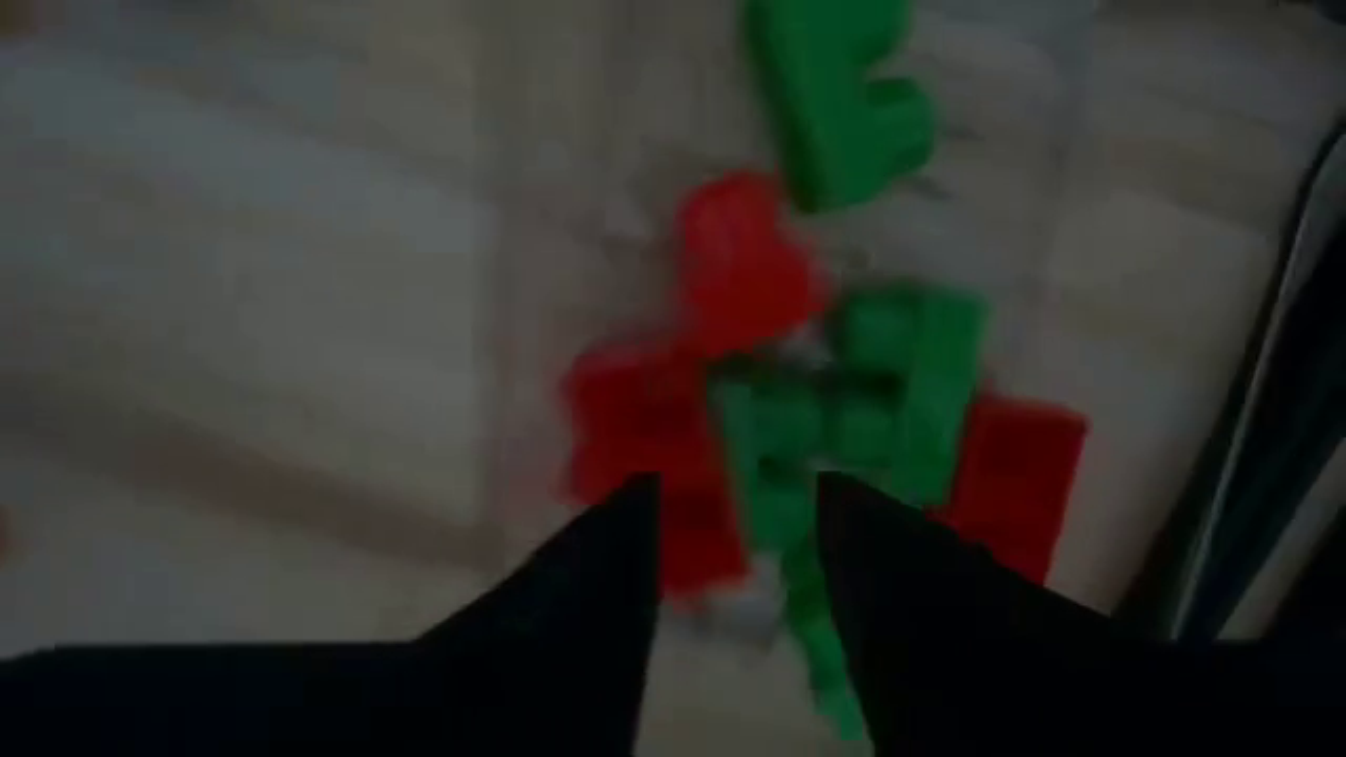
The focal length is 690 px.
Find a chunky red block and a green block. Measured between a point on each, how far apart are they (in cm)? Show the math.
Chunky red block: pixel (753, 291), depth ≈ 16.3 cm
Green block: pixel (852, 125), depth ≈ 17.9 cm
Gap in the image plane ≈ 5.4 cm
Depth gap = 17.9 - 16.3 = 1.6 cm
Total distance = sqrt(gap in the image plane^2 + depth gap^2) = sqrt(5.4^2 + 1.6^2) = 5.6 cm
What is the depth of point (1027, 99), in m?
0.211
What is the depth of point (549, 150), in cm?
22.0
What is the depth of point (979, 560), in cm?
7.6
